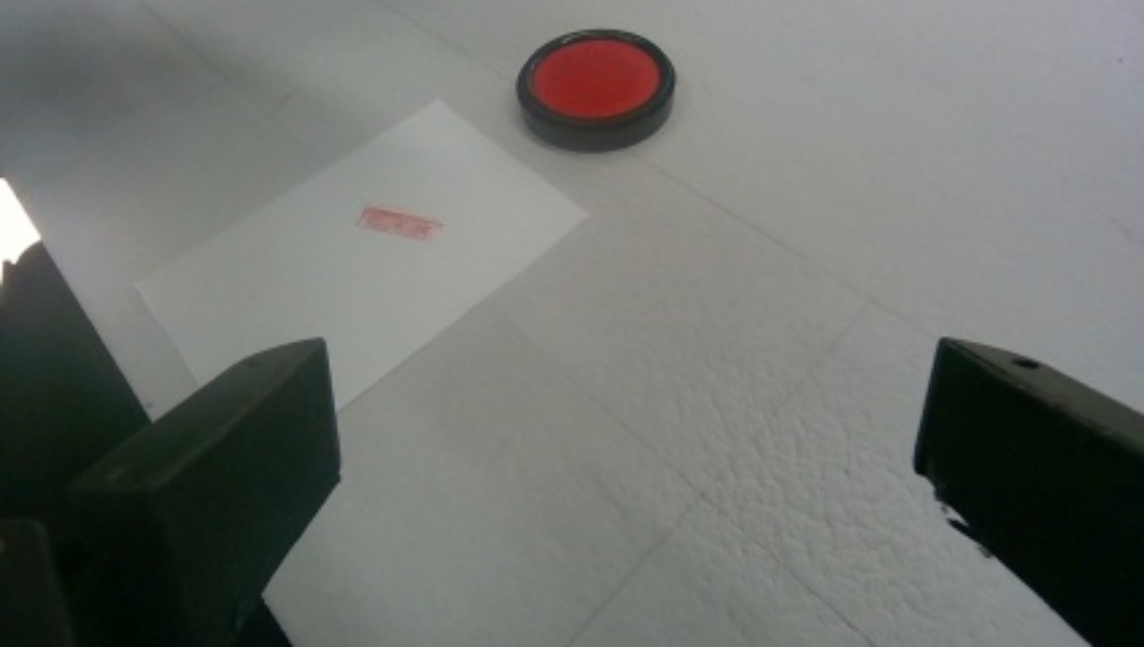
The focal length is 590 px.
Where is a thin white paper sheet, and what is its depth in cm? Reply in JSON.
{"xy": [360, 262], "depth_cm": 22.5}
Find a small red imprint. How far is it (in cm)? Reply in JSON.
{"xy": [379, 219], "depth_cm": 23.6}
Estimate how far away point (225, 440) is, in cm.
6.3
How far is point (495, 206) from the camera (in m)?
0.235
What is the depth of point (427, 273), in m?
0.220
